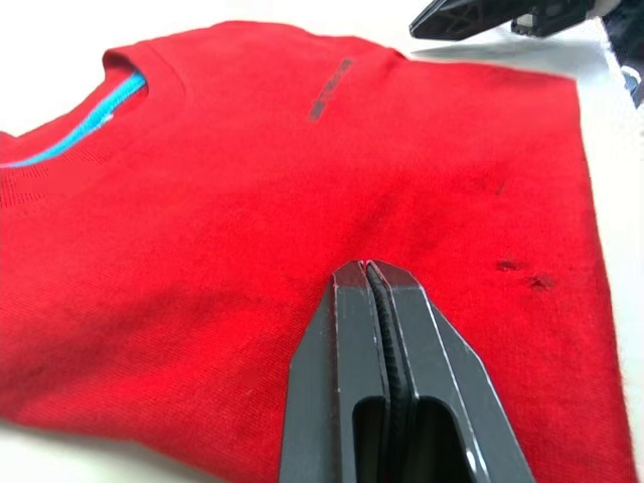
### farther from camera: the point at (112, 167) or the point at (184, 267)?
The point at (112, 167)

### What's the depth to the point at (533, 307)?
9.4 centimeters

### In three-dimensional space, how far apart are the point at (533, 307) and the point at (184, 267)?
8.6 centimeters

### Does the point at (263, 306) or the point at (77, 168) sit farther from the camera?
The point at (77, 168)

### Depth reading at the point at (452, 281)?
10.0 centimeters

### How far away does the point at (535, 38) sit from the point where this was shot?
24.2 centimeters

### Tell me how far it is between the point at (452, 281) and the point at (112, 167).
11.4 centimeters

